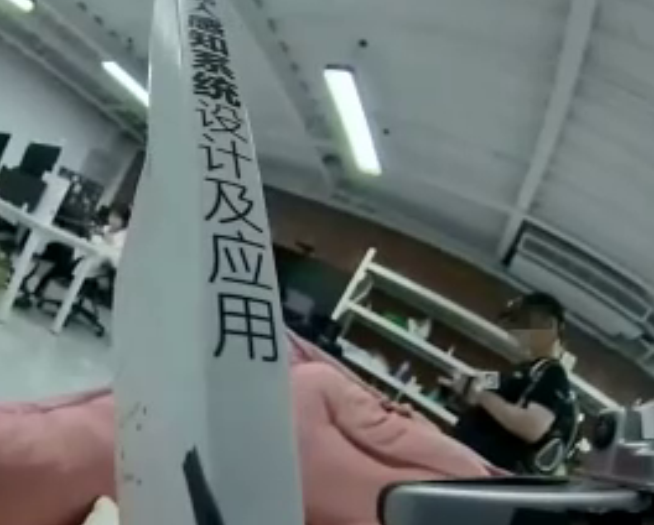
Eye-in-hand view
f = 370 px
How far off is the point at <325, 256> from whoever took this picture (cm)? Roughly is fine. 427 centimeters.
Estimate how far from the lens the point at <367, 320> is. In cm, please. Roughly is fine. 373 centimeters.
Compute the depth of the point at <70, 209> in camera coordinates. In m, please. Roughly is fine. 2.12 meters.
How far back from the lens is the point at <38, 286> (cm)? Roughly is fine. 228 centimeters.
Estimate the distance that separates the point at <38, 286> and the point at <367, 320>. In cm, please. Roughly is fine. 293 centimeters.
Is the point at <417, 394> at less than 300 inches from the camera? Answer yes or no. Yes.
